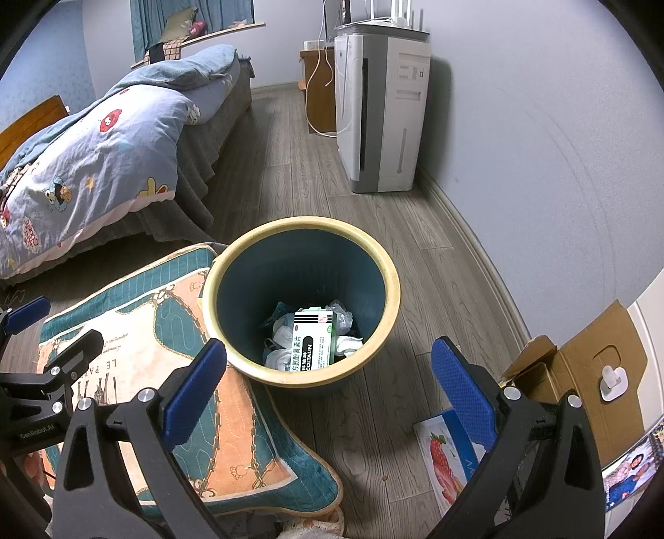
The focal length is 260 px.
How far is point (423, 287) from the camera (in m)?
0.64
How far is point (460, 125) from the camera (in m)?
0.58
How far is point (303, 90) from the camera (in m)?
1.12
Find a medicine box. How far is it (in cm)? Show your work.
Pixel: (313, 339)
Opposite edges: (292, 338), (336, 342)
Size in the image = sqrt((336 - 292)^2 + (342 - 338)^2) = 44 px
Real size: about 7.6 cm
Distance = focal length * real size / size in the image = 260 * 7.6 / 44 = 44.9 cm
